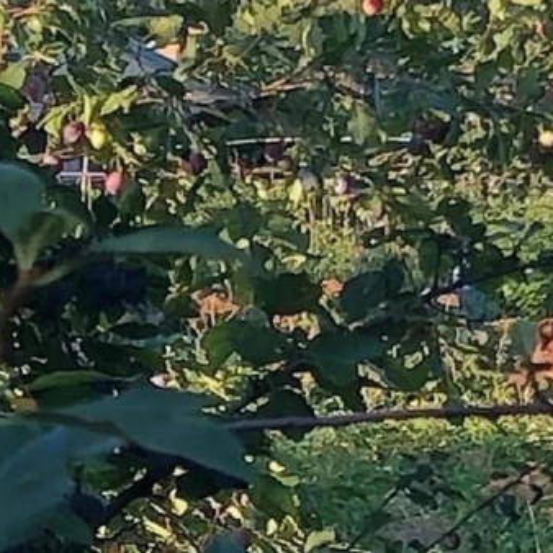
### Distance from camera: which is greater, the green leaf at (167, 426) or the thin twig at (530, 267)? Reply in plain English.
Of the two, the green leaf at (167, 426) and the thin twig at (530, 267), the farther is the thin twig.

